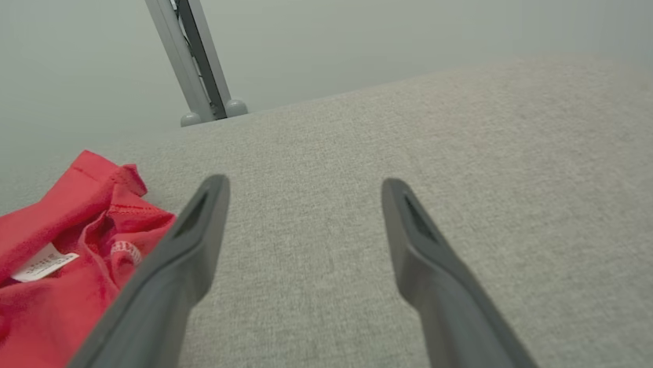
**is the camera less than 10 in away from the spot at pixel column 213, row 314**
Yes.

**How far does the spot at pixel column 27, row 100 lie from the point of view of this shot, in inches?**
Approx. 25.4 in.

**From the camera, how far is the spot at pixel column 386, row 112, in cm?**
Approx. 32.2 cm.

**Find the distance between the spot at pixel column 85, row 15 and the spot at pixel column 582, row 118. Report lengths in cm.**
Approx. 68.2 cm.

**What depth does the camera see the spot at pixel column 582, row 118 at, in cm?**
Approx. 26.9 cm.

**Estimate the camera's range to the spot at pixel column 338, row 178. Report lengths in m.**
Approx. 0.250 m.

